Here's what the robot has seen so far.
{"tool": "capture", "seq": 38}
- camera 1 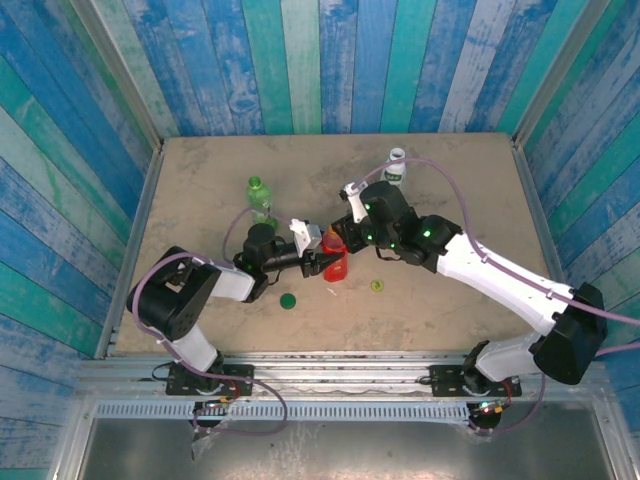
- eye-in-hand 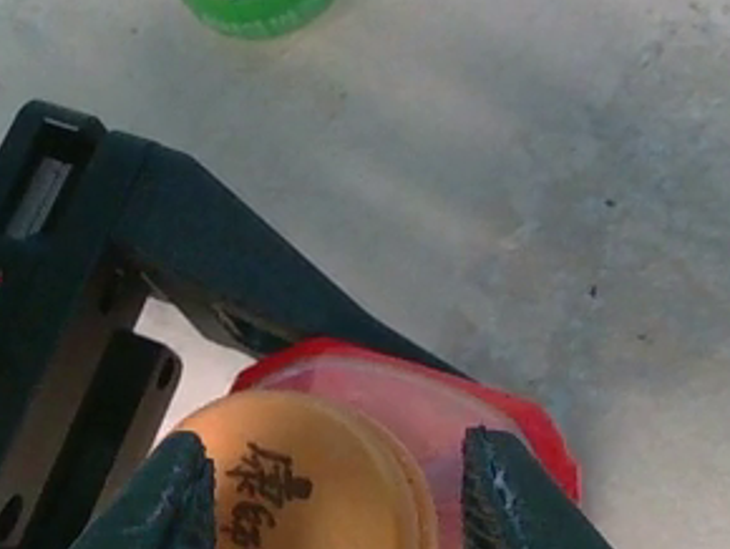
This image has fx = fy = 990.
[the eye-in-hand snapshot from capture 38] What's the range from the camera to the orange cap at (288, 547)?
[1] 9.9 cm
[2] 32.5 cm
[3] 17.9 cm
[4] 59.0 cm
[1]
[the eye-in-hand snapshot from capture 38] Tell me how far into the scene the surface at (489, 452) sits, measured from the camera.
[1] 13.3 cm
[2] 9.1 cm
[2]
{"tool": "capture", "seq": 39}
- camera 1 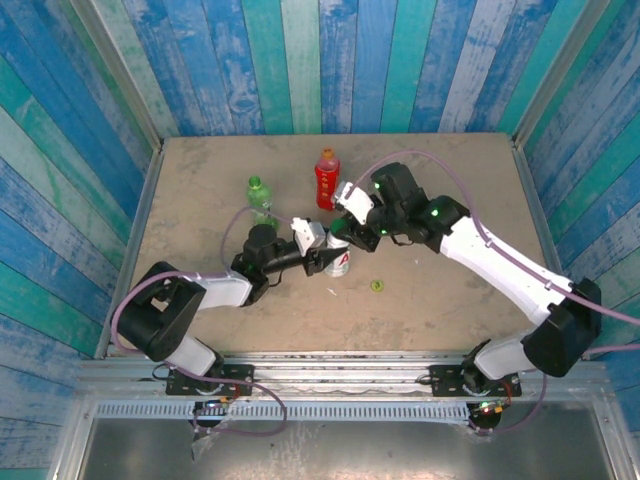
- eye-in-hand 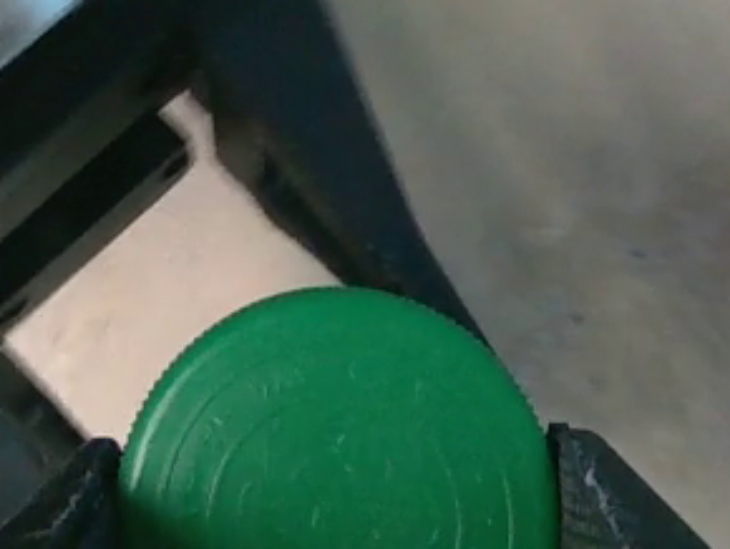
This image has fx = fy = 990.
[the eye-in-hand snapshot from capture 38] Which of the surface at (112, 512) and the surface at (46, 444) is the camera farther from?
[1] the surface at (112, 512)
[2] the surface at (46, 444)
[2]
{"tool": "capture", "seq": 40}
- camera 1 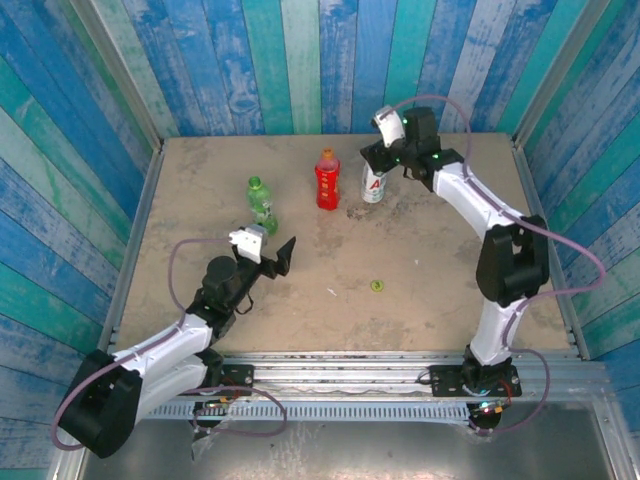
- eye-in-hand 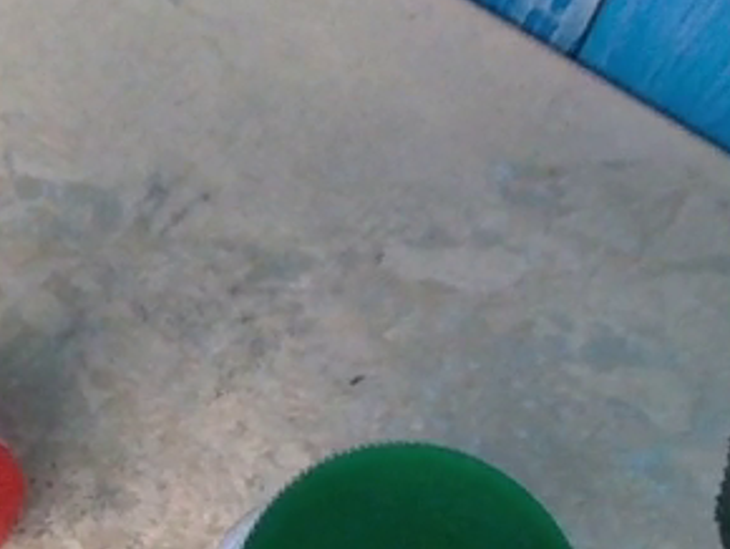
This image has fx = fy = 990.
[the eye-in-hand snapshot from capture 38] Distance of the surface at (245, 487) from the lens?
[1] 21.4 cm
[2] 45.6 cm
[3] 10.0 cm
[3]
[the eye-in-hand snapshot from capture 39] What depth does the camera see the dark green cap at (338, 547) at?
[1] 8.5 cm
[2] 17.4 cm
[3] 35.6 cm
[1]
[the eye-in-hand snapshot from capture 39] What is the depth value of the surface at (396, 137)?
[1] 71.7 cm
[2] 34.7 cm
[2]
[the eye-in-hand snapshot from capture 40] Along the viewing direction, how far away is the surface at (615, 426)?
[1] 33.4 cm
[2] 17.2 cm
[1]
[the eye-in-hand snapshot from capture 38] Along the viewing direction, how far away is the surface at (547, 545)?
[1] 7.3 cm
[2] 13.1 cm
[1]
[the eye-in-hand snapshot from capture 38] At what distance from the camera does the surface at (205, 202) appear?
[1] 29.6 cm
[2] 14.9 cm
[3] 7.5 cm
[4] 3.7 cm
[2]
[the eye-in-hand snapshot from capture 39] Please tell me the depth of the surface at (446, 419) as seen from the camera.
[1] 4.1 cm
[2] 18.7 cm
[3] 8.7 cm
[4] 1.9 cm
[3]
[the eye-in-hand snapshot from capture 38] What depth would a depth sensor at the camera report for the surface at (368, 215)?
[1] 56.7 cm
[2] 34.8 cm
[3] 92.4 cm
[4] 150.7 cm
[2]
